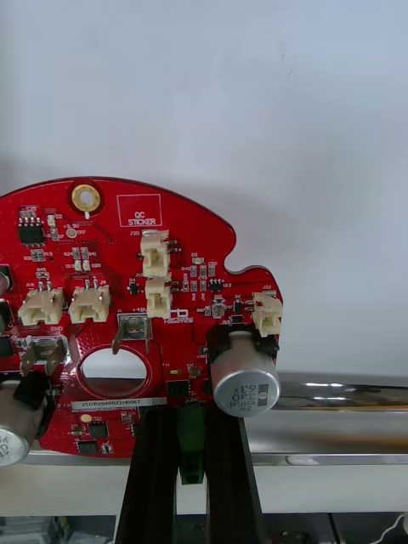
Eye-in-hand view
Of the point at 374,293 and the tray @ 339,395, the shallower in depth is the point at 374,293.
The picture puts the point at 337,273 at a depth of 145 mm.
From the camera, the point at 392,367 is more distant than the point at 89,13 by 89 mm.
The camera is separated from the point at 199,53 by 99 mm.
